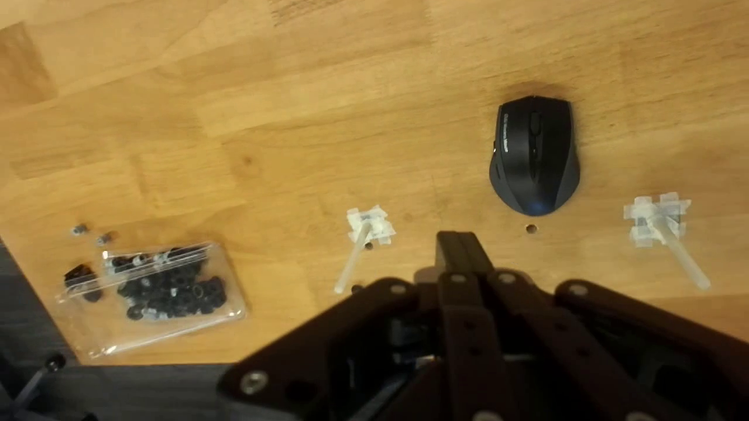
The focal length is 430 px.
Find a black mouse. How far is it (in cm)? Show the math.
Position in the image: (534, 170)
Edges: (534, 96), (534, 215)
Apparent size = 215 − 96 = 119 px
Real size ≈ 9.8 cm
Distance from the camera = focal length × real size / apparent size = 430 × 9.8 / 119 = 35.4 cm
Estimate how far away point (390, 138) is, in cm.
39.1
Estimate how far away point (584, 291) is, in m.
0.119
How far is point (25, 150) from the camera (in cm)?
50.8
